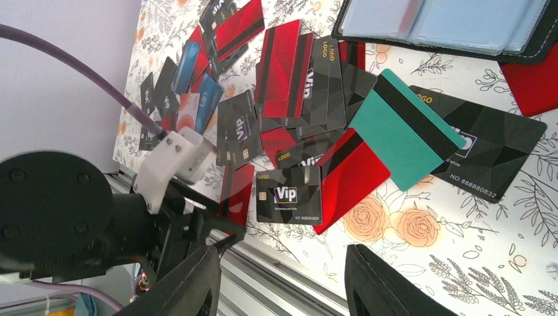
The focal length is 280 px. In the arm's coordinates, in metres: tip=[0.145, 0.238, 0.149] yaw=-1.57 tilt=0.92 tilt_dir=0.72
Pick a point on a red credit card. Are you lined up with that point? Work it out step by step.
Red credit card: at (353, 177)
Where the gripper would land if lowered straight down: (420, 237)
Error right in the image ~ -0.047 m
Error up in the image ~ 0.046 m
Image right, in the arm's axes = (cos(yaw), sin(yaw)) = (cos(-1.57), sin(-1.57)) = (0.001, -1.000)
Image up, in the arm's axes = (-sin(yaw), cos(yaw)) = (1.000, 0.001)
Move = error right * image right + error up * image up = -0.047 * (0.001, -1.000) + 0.046 * (1.000, 0.001) = (0.046, 0.047) m
Goal = tip + move = (0.145, 0.238) + (0.046, 0.047) = (0.191, 0.285) m
Distance to move = sqrt(0.046**2 + 0.047**2) = 0.066 m
Lined up (within 0.02 m)? 0.066 >= 0.02, so no
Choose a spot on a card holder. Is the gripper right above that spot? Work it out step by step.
Card holder: at (541, 37)
Where the gripper would land if lowered straight down: (420, 237)
Error right in the image ~ 0.079 m
Error up in the image ~ 0.114 m
Image right, in the arm's axes = (cos(yaw), sin(yaw)) = (cos(-1.57), sin(-1.57)) = (0.001, -1.000)
Image up, in the arm's axes = (-sin(yaw), cos(yaw)) = (1.000, 0.001)
Move = error right * image right + error up * image up = 0.079 * (0.001, -1.000) + 0.114 * (1.000, 0.001) = (0.114, -0.079) m
Goal = tip + move = (0.145, 0.238) + (0.114, -0.079) = (0.259, 0.159) m
Distance to move = sqrt(0.114**2 + (-0.079)**2) = 0.139 m
Lined up (within 0.02 m)? 0.139 >= 0.02, so no
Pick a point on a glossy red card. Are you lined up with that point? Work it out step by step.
Glossy red card: at (281, 37)
Where the gripper would land if lowered straight down: (420, 237)
Error right in the image ~ -0.119 m
Error up in the image ~ 0.206 m
Image right, in the arm's axes = (cos(yaw), sin(yaw)) = (cos(-1.57), sin(-1.57)) = (0.001, -1.000)
Image up, in the arm's axes = (-sin(yaw), cos(yaw)) = (1.000, 0.001)
Move = error right * image right + error up * image up = -0.119 * (0.001, -1.000) + 0.206 * (1.000, 0.001) = (0.206, 0.119) m
Goal = tip + move = (0.145, 0.238) + (0.206, 0.119) = (0.351, 0.357) m
Distance to move = sqrt(0.206**2 + 0.119**2) = 0.238 m
Lined up (within 0.02 m)? 0.238 >= 0.02, so no
